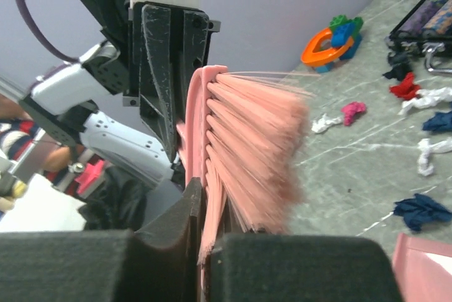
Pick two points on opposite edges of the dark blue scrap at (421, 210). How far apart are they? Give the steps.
True span ~ 3.7 cm
Edges: (416, 194), (426, 222)
Span in the image = sqrt((426 - 416)**2 + (222 - 194)**2) = 30 px
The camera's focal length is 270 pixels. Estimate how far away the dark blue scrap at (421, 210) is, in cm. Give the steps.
Distance = focal length * true span / span in the image = 270 * 3.7 / 30 = 33.3 cm
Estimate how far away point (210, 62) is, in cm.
76.3
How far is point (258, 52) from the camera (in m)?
0.767
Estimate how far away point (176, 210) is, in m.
0.097
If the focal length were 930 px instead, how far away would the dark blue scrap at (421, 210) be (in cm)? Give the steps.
Distance = focal length * true span / span in the image = 930 * 3.7 / 30 = 114.7 cm
